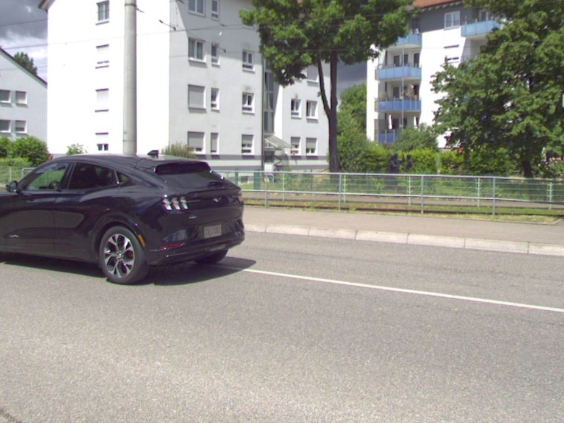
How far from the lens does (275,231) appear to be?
7.48m

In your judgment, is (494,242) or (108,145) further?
(108,145)

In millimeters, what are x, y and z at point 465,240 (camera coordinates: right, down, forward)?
(3064, 457, 10327)

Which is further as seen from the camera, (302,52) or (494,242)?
(302,52)

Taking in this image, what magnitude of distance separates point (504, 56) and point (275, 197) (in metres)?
19.4

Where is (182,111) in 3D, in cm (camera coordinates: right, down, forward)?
(-576, -565, 3486)

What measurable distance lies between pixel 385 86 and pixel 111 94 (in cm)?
2619

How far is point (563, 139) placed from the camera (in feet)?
77.6

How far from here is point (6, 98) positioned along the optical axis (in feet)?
184

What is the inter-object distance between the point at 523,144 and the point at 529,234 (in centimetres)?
1549

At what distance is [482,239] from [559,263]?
1.53 m

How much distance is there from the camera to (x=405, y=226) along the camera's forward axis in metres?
11.9

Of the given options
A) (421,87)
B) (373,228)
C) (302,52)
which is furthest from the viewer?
(421,87)

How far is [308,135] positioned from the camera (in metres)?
44.8

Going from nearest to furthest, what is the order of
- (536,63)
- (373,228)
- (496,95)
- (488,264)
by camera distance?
(488,264)
(373,228)
(496,95)
(536,63)

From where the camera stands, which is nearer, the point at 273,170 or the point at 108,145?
the point at 108,145

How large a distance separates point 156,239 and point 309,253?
3.25 metres

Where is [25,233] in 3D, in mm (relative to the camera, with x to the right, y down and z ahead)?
(-3540, 290, 8351)

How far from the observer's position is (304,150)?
44531 mm

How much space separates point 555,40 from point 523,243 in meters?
17.1

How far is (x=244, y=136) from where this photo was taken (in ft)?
129

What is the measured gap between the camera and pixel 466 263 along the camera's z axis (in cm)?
888

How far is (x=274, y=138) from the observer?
42332 millimetres
